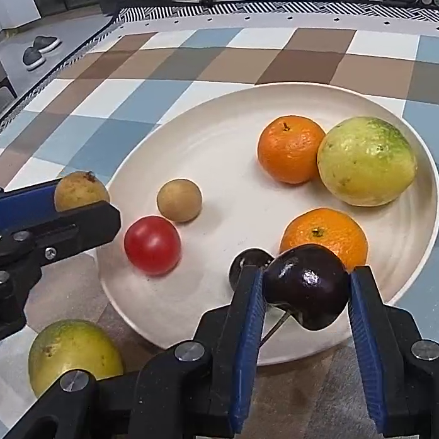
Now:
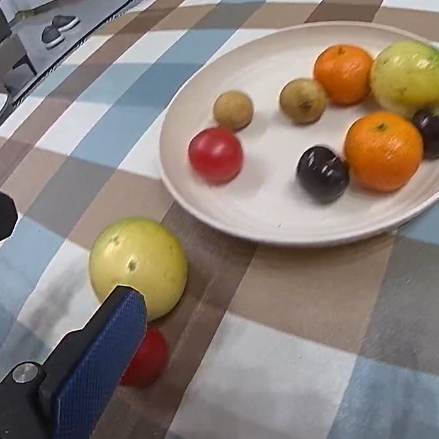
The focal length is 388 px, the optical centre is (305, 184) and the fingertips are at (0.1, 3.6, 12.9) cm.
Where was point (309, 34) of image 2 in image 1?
[261, 97]
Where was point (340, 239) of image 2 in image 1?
[265, 364]
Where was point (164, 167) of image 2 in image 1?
[100, 260]
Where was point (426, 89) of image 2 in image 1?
[372, 181]
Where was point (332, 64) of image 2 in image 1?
[277, 141]
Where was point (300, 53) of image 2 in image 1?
[253, 118]
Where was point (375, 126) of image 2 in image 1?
[312, 230]
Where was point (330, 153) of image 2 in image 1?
[266, 256]
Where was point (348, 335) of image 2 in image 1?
out of view
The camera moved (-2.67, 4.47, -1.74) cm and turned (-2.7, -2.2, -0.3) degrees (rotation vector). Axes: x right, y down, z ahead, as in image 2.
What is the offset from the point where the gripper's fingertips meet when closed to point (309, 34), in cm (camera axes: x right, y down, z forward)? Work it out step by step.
Match in image 1: (261, 97)
Lens distortion: too large to triangulate
Depth by eye ≈ 32.4 cm
Right of the camera ≈ 0.4 cm
Down from the camera ≈ -13.2 cm
From the fingertips = (right, down, depth) - fingertips = (0.4, -13.2, 32.4) - (0.1, 3.6, 12.9) = (0.3, -16.8, 19.5) cm
If I closed now, would that point be between the fingertips? no
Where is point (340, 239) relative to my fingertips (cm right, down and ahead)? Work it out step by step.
Match in image 1: (265, 364)
Lens distortion: too large to triangulate
Depth by eye ≈ 17.8 cm
Right of the camera = (x - centre x) · depth / focal length = (340 - 305) · 17.8 / 388 = 1.6 cm
Down from the camera = (y - centre y) · depth / focal length = (239 - 184) · 17.8 / 388 = 2.5 cm
From the fingertips = (right, down, depth) - fingertips = (1.6, 2.5, 17.8) - (0.1, 3.6, 12.9) = (1.5, -1.1, 4.9) cm
If I closed now, would that point be between the fingertips? no
